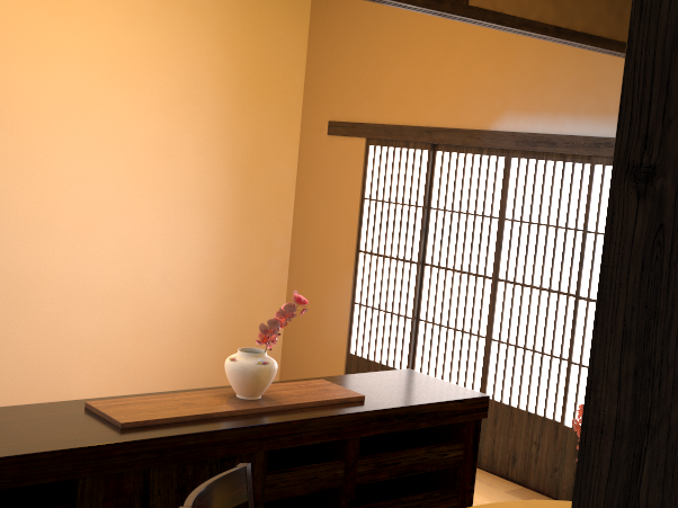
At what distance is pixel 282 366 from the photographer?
7910 mm

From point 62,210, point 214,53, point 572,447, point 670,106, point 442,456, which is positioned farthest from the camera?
point 214,53

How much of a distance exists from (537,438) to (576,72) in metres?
2.16

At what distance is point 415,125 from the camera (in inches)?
264

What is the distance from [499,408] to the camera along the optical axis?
6171 mm

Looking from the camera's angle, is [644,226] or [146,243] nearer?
[644,226]

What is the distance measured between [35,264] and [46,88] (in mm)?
1137

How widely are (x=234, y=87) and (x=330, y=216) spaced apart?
1.18 m

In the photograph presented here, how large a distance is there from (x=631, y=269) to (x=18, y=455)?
7.77 feet

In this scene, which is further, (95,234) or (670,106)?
(95,234)

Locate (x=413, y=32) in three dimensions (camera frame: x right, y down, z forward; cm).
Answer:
(51, -150, 674)

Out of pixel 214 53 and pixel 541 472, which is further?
pixel 214 53

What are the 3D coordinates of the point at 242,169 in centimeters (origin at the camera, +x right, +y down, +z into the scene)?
(-71, -63, 746)

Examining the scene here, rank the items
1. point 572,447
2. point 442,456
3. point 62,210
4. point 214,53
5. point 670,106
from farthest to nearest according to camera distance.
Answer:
point 214,53 → point 62,210 → point 572,447 → point 442,456 → point 670,106

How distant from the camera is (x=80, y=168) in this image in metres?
6.68

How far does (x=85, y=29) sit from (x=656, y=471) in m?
6.30

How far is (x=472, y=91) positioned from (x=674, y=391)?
18.6 ft

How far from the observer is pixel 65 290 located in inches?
265

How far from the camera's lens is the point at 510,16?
3938 mm

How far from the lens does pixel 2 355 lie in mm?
6522

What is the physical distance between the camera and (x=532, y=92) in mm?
5922

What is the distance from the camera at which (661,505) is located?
2.59ft

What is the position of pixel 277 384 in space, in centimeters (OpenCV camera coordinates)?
(-23, 50, 381)
